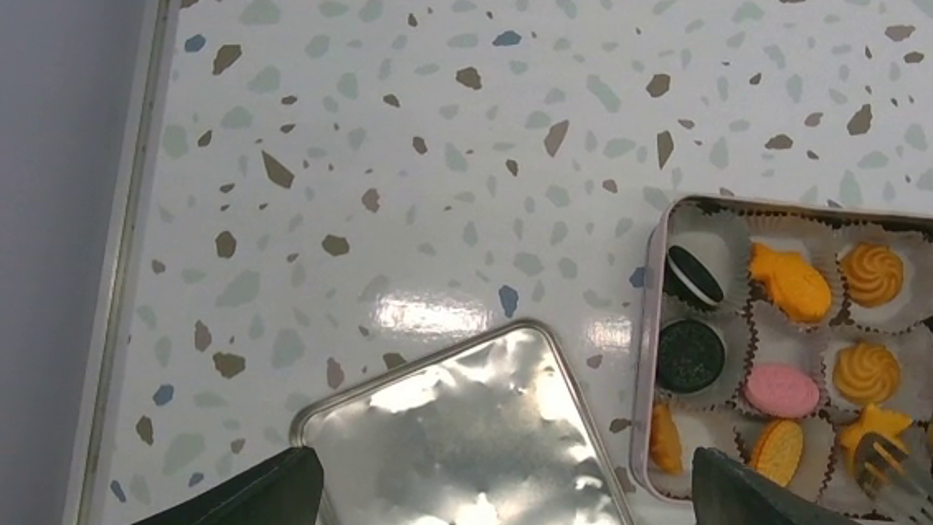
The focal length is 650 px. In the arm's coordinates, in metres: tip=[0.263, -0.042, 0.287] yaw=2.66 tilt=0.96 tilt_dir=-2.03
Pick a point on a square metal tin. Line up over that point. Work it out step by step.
Square metal tin: pixel (479, 522)
Spot straight below the gripper: (533, 439)
Error right in the picture ≈ -0.035 m
Error up in the picture ≈ -0.054 m
Picture right, in the arm's axes = (cos(yaw), sin(yaw)) = (cos(2.66), sin(2.66)) = (-0.886, 0.463)
Picture up, in the arm's axes = (-sin(yaw), cos(yaw)) = (-0.463, -0.886)
Move = error right × picture right + error up × picture up = -0.035 × (-0.886, 0.463) + (-0.054) × (-0.463, -0.886) = (0.056, 0.032) m
Target = tip + move = (0.263, -0.042) + (0.056, 0.032) = (0.319, -0.010) m
Length of the move = √(0.056² + 0.032²) = 0.064 m
Already lined up (within 0.02 m)? 0.064 ≥ 0.02, so no
